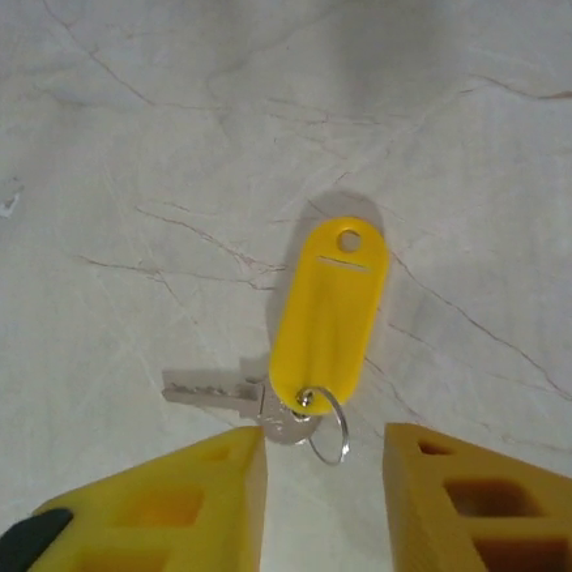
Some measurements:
Query: How much left-right adjustment before the fingers are lined up with the small silver key at pixel (214, 391)?
a: left by 2.7 cm b: right by 2.7 cm
Result: a
Query: Along the gripper's pointing direction, how far is the fingertip plane from the small silver key at pixel (214, 391)?
a: 3.5 cm b: 1.8 cm
Result: a
